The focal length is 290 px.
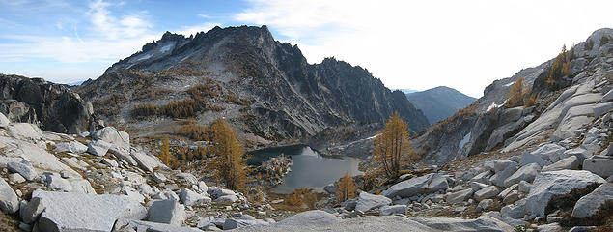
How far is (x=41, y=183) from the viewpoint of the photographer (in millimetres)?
13820

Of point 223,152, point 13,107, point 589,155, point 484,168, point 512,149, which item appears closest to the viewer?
point 589,155

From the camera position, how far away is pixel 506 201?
15.1 meters

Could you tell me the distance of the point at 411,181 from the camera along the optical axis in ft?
85.9

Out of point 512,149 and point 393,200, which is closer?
point 393,200

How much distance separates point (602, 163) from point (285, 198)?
6560cm

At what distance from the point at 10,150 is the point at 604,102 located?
4194 cm

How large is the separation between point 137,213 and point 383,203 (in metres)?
16.0

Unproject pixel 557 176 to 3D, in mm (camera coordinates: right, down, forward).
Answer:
(11123, 2674, 13047)

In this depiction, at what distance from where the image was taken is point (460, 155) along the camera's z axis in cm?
6844

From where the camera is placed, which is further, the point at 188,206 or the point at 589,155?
the point at 188,206

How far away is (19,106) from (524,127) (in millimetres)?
86213

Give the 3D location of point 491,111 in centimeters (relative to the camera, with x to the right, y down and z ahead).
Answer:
(4041, -95, 6419)

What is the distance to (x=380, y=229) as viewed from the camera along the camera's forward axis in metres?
11.8

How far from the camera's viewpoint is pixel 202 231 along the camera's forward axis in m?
13.5

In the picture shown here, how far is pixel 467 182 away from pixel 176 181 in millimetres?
24033

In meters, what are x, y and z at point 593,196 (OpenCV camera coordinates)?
(10.23, 2.87, 10.50)

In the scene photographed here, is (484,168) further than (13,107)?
No

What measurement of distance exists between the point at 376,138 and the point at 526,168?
30461 mm

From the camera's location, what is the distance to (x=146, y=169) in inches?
1004

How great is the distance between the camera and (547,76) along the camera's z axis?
56.0m

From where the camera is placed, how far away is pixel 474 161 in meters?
29.3

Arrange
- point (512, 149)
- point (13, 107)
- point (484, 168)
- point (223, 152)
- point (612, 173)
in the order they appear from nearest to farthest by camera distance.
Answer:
point (612, 173), point (484, 168), point (512, 149), point (223, 152), point (13, 107)
